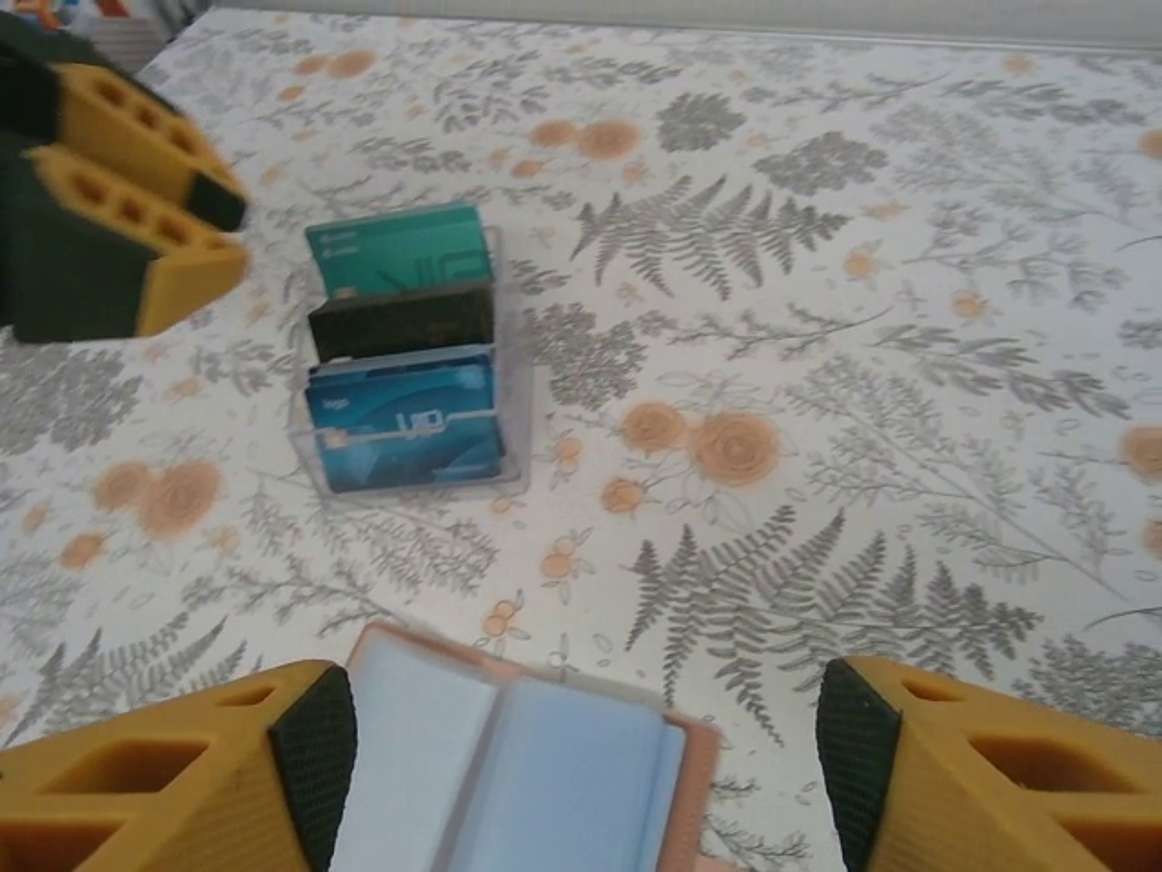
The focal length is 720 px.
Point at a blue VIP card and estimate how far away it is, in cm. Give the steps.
Position in the image: (405, 427)
Opposite edges: (318, 438), (493, 415)
Size in the image = sqrt((493 - 318)^2 + (438 - 415)^2) = 177 px
Physical size: about 8.6 cm
Depth = focal length * physical size / size in the image = 720 * 8.6 / 177 = 35.0 cm
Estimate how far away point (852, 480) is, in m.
0.32
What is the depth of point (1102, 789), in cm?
6.4
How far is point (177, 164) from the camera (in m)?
0.24
